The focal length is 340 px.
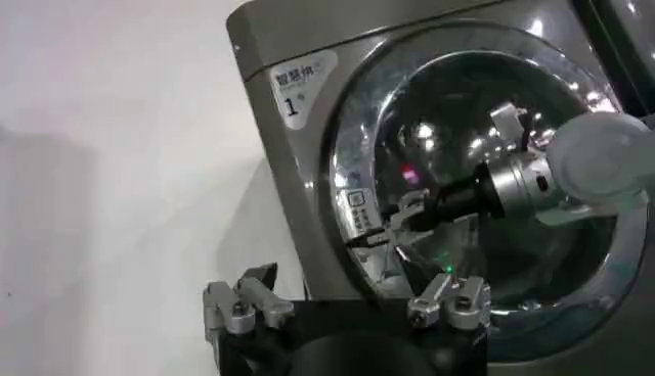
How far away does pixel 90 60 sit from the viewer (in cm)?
123.4

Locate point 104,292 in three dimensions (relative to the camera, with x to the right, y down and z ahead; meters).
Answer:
(-0.713, 0.320, 1.068)

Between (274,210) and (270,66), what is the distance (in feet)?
2.121

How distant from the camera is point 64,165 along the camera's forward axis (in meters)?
1.147

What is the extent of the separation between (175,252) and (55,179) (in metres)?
0.484

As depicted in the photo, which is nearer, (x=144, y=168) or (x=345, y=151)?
(x=345, y=151)

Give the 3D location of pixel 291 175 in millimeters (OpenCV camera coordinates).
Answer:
(-64, -30, 582)

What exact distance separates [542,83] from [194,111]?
107.5 cm

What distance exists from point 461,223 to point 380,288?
0.616ft

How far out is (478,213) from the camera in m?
0.411

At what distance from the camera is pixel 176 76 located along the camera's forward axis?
4.100 feet

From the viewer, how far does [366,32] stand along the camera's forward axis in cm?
63.1

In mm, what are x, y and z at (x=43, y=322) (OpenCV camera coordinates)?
(-879, 401, 1035)

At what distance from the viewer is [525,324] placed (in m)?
0.566

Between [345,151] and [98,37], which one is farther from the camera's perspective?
[98,37]

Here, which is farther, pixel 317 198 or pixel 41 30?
pixel 41 30

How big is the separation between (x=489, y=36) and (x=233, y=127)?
0.885m

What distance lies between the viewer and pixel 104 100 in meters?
1.207

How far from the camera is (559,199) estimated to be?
379 millimetres

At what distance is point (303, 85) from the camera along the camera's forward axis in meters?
0.601

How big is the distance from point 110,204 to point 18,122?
0.446 m
